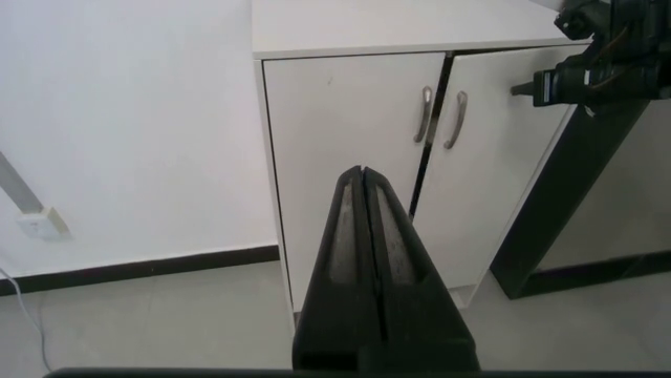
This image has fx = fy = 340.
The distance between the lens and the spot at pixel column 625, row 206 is 95 centimeters.
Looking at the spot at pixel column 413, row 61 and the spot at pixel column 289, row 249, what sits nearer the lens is the spot at pixel column 413, row 61.
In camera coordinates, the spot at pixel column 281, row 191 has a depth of 62 centimeters.
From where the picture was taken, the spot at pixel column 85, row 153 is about 86 centimeters away.
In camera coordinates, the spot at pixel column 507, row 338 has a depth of 112 centimeters.
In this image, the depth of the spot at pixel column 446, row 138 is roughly 64 centimeters.
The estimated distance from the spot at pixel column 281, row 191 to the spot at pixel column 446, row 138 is 32 centimeters.
